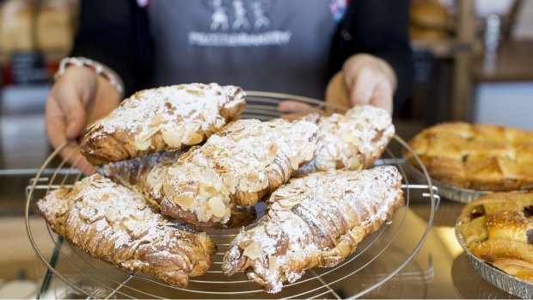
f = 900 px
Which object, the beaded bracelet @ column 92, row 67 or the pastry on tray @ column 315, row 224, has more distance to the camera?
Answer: Probably the beaded bracelet.
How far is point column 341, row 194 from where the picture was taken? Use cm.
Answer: Close to 70.7 cm.
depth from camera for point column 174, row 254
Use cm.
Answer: Roughly 68.0 cm from the viewpoint.
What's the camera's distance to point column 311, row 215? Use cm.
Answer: Its depth is about 69.0 cm.
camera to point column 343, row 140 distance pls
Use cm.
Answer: 78.6 cm.
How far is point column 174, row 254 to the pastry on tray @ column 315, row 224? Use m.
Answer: They're about 0.109 m apart.
